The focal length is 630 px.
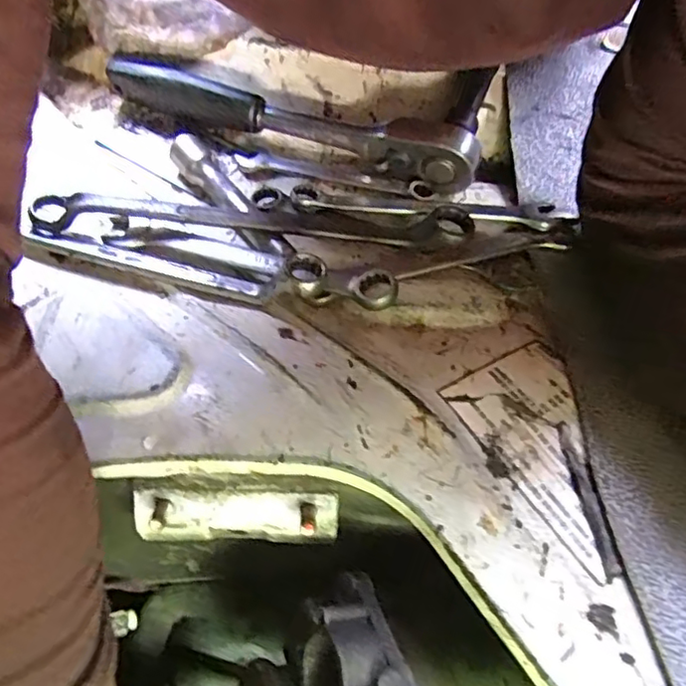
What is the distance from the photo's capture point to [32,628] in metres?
0.224

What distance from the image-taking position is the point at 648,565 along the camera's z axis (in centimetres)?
25.4

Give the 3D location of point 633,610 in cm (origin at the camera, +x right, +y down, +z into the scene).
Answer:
(11.3, 10.4, 24.4)

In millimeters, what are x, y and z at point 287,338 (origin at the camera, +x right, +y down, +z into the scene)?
(-28, -2, 315)

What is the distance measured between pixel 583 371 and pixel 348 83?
0.795 feet

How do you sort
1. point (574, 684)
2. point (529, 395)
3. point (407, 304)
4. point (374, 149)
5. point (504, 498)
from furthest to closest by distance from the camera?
point (374, 149) > point (407, 304) > point (529, 395) > point (504, 498) > point (574, 684)

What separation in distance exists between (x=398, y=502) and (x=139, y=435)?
0.119 metres

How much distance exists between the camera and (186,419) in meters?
0.284

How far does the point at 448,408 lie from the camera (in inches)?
11.49

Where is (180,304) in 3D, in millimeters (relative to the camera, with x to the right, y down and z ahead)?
(-87, -20, 335)

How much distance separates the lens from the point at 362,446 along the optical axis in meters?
0.277

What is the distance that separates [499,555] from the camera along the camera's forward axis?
0.255 meters

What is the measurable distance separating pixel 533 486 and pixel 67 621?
0.644 feet

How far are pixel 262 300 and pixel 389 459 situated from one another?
11.0 cm

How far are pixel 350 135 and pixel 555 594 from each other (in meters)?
0.271

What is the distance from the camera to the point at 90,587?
0.813ft

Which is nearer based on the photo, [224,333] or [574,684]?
[574,684]

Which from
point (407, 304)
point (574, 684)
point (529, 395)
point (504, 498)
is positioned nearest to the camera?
point (574, 684)

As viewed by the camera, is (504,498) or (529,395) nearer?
(504,498)

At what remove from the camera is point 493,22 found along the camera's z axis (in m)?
0.279

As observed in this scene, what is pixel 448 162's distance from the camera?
36.2 centimetres

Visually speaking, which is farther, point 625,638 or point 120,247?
point 120,247

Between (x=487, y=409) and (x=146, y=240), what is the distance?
0.205 metres
